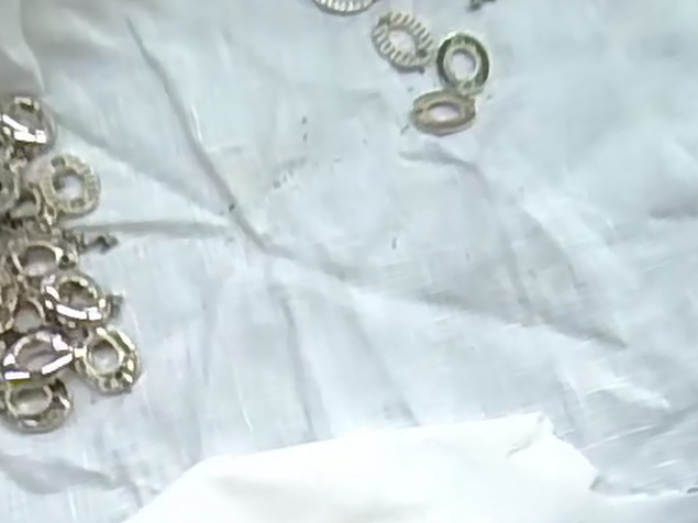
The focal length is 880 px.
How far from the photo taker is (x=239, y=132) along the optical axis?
22.9cm

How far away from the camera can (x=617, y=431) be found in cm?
20.2

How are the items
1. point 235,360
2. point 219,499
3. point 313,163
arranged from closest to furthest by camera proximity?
1. point 219,499
2. point 235,360
3. point 313,163

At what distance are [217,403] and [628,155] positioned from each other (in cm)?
12.2

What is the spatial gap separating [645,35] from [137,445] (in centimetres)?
16.6

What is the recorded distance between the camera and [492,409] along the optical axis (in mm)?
206

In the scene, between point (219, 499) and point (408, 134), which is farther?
point (408, 134)

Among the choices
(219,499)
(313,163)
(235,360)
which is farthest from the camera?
(313,163)

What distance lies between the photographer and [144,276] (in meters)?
0.221

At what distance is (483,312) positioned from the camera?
21.6 cm

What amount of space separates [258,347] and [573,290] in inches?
3.08

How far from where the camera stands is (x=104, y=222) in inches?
8.86

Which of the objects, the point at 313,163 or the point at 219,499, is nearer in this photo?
the point at 219,499

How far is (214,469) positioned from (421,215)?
81mm

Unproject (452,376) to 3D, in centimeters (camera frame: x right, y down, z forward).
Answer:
(2.5, 2.8, 21.0)

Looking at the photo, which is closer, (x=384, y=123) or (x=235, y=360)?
(x=235, y=360)

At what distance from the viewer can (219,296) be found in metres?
0.214

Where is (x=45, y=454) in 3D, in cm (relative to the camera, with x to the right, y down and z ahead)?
(-7.1, 4.5, 20.4)

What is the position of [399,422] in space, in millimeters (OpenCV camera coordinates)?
(12, 38, 205)

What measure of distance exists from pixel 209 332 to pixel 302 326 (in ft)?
0.073

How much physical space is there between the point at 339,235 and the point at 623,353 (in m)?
0.076

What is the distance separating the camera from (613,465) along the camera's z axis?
200 millimetres

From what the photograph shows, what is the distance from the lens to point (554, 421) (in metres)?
0.203
